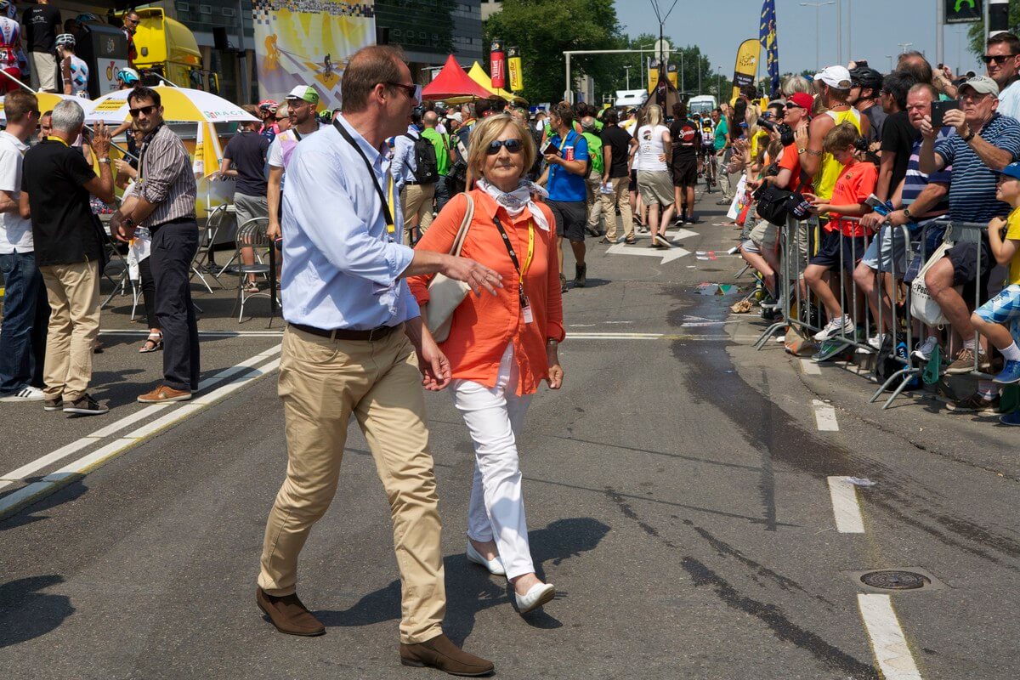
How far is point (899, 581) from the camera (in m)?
4.824
